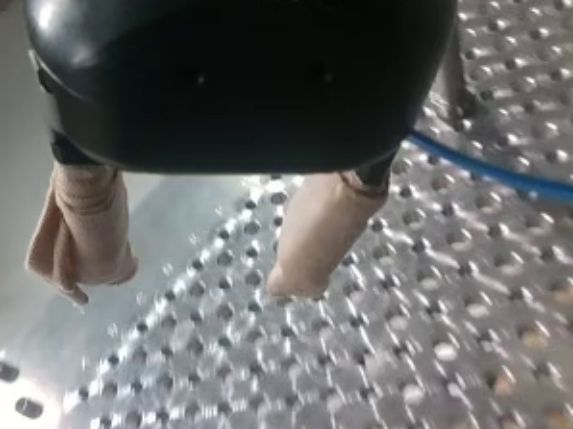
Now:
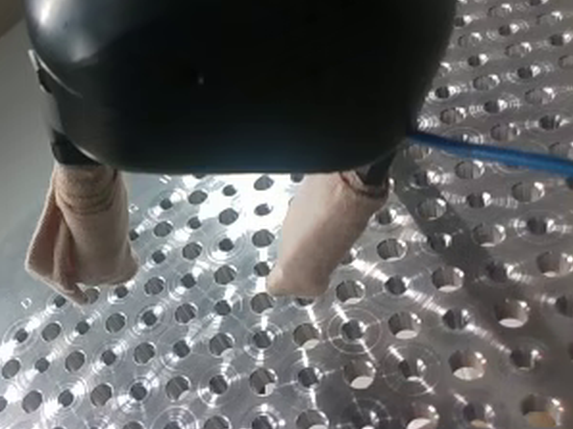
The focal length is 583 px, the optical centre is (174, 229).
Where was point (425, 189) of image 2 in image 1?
[510, 151]
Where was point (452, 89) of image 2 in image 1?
[522, 63]
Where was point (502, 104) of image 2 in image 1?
[567, 75]
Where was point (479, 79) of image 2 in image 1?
[545, 53]
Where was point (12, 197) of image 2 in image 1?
[40, 171]
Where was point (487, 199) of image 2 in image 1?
[564, 156]
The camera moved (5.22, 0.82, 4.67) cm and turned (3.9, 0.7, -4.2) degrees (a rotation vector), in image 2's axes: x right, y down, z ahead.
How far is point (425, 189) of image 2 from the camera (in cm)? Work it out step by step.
In image 1: (510, 151)
Lens distortion: small
Corrected for the turn = (510, 151) rotated by (-3.9, -0.7, 4.2) degrees = (502, 216)
Shift in x = 502 - 425 = 77 px
Pixels from centre = 502 - 174 = 328 px
Depth = (focal length · move right - pixels from centre · move ahead) / shift = (583 · 5.22 - 328 · 4.67) / 77 = (3043.26 - 1531.76) / 77 = 1511.5 / 77 = 19.6 cm
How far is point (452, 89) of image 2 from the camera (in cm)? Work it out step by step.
In image 1: (522, 63)
Lens distortion: small
Corrected for the turn = (522, 63) rotated by (-3.9, -0.7, 4.2) degrees = (517, 131)
Shift in x = 517 - 452 = 65 px
Pixels from centre = 517 - 174 = 343 px
Depth = (focal length · move right - pixels from centre · move ahead) / shift = (583 · 5.22 - 343 · 4.67) / 65 = (3043.26 - 1601.81) / 65 = 1441.45 / 65 = 22.2 cm
